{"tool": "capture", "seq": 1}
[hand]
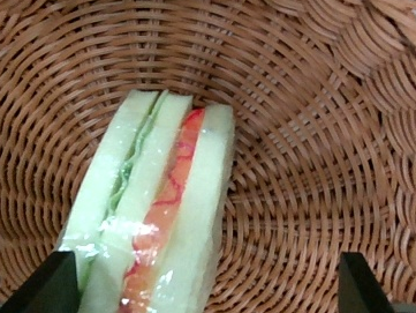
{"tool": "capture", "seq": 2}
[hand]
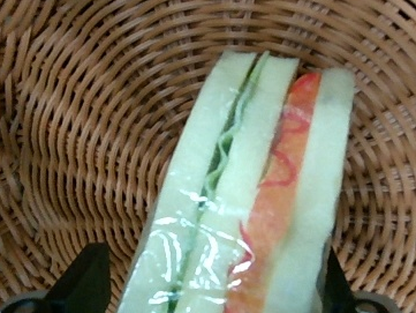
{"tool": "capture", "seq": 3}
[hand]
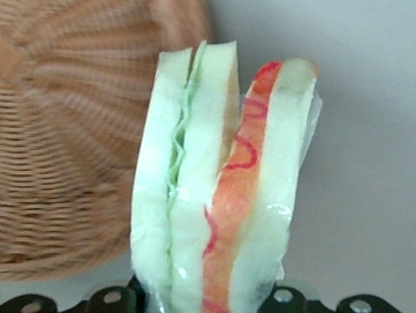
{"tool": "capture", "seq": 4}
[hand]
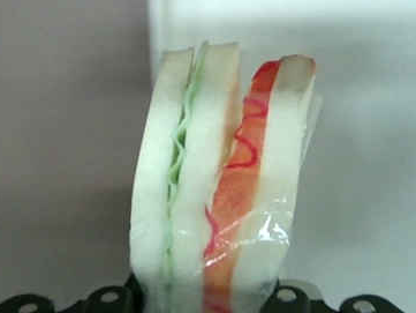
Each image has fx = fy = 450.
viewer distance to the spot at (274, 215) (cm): 12.4
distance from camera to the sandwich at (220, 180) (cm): 12.9
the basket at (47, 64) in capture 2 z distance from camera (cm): 19.1
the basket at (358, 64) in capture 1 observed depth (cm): 17.2
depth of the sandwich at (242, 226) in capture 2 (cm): 12.9
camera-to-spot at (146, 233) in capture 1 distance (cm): 15.6
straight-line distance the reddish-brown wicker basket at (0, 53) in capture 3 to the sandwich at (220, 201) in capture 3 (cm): 24.4
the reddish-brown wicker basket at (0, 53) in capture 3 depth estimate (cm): 30.9
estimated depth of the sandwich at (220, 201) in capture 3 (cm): 12.9
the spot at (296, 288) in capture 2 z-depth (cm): 12.4
